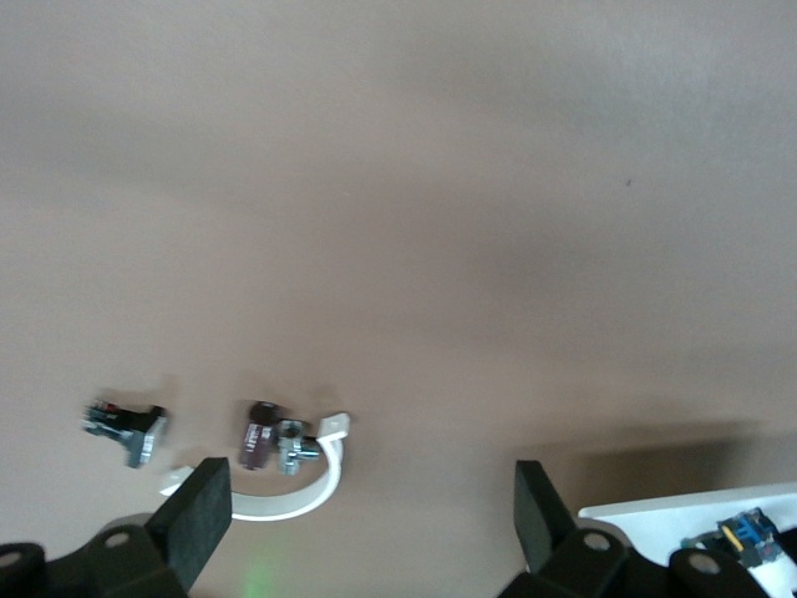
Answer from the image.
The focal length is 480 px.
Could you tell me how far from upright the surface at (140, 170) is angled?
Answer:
~90°
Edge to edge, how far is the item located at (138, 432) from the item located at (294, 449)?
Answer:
~4.0 inches
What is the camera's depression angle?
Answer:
~59°
